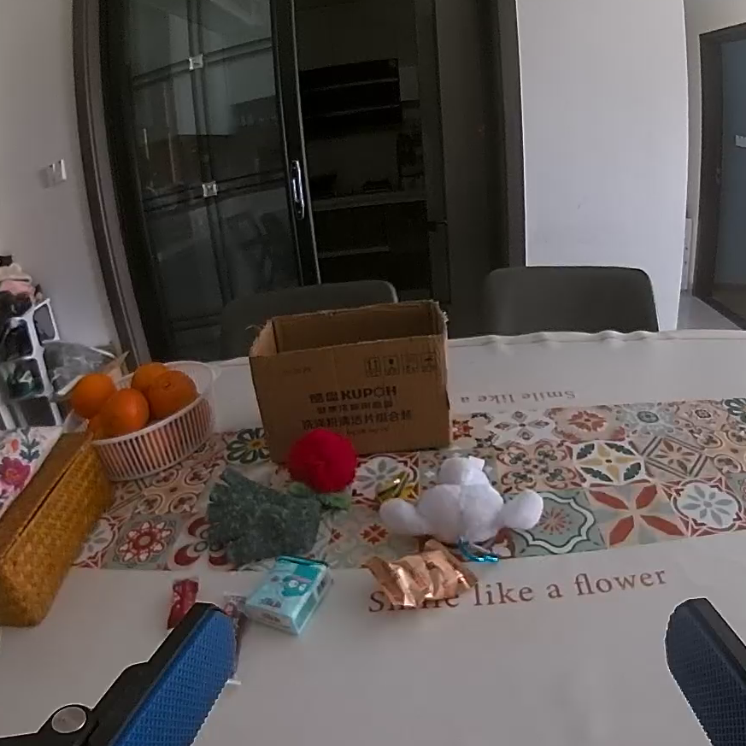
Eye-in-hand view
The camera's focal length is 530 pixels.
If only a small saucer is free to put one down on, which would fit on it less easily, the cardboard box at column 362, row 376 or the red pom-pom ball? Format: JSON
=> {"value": "the cardboard box"}
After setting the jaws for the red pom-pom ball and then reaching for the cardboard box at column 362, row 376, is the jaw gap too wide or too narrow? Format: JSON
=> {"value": "too narrow"}
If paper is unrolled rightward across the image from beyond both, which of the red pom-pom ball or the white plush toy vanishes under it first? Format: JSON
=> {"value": "the red pom-pom ball"}
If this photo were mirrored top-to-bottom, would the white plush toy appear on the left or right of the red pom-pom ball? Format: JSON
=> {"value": "right"}
